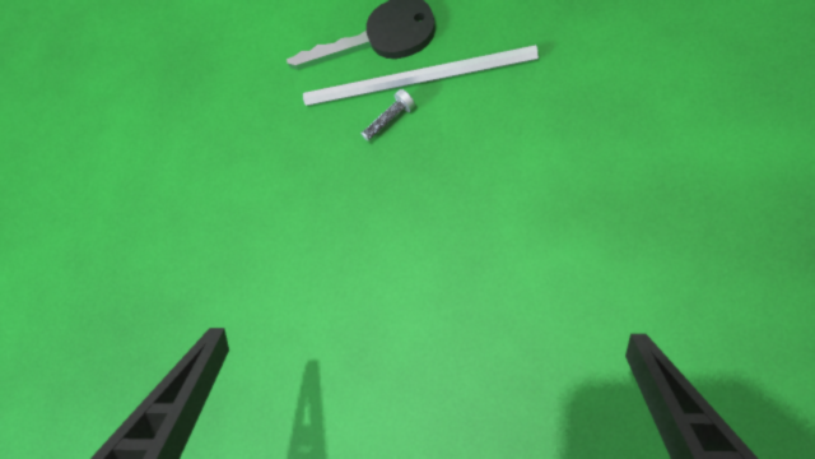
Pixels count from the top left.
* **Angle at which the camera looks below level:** 64 deg
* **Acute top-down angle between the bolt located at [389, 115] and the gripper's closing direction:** 44 deg
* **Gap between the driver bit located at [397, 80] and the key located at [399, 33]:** 0.009 m
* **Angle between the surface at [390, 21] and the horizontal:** 0 deg
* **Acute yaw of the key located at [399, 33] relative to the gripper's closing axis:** 22 deg
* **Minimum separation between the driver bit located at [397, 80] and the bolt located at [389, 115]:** 0.004 m
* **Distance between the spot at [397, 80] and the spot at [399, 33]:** 0.021 m
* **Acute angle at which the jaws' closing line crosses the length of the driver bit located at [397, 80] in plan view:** 6 deg
